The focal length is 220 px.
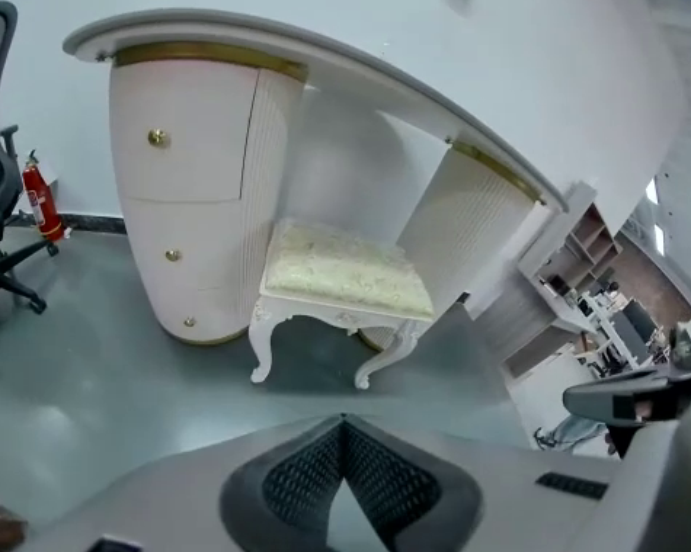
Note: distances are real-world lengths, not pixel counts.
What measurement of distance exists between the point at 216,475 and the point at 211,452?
18mm

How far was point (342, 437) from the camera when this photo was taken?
3.49 inches

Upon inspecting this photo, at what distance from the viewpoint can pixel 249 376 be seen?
1.361 feet

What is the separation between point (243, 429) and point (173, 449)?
5.47 inches

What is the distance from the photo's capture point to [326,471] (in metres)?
0.08

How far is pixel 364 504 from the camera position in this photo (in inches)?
2.72

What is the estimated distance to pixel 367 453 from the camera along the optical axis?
7.5 cm

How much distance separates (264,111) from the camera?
0.23m

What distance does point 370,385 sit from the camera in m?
0.50

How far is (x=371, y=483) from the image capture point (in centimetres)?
6.8

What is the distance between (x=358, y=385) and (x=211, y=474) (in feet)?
1.59

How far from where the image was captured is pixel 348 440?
88 mm

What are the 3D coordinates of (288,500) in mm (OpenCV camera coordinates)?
(-20, 78, 51)

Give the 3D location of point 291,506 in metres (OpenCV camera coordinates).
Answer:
(-0.019, 0.082, 0.051)

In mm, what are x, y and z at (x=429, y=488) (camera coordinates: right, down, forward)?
(26, 62, 45)

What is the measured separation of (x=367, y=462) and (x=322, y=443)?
0.071 ft
